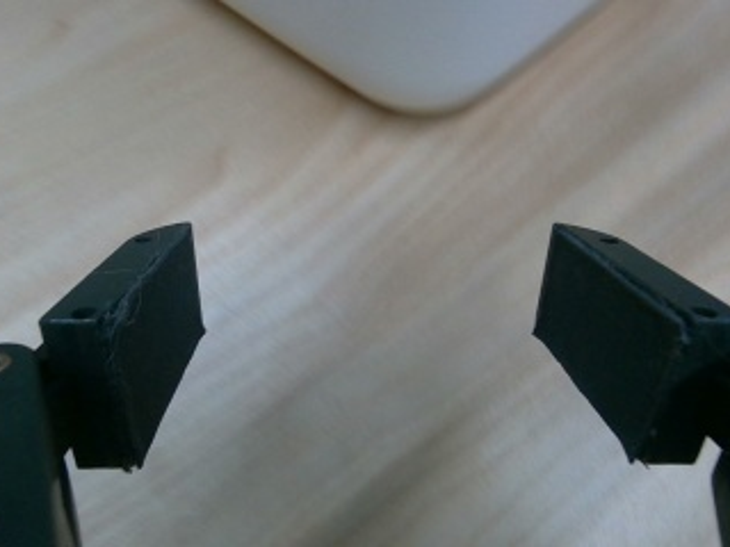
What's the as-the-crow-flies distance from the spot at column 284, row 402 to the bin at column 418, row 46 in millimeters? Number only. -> 142
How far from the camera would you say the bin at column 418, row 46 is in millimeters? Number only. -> 191
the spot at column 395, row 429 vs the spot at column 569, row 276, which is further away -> spot at column 395, row 429
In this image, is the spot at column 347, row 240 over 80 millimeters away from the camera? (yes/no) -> yes
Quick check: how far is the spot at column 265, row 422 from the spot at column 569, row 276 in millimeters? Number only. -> 83
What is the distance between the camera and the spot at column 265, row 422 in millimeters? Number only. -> 130
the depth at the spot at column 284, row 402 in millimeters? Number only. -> 133
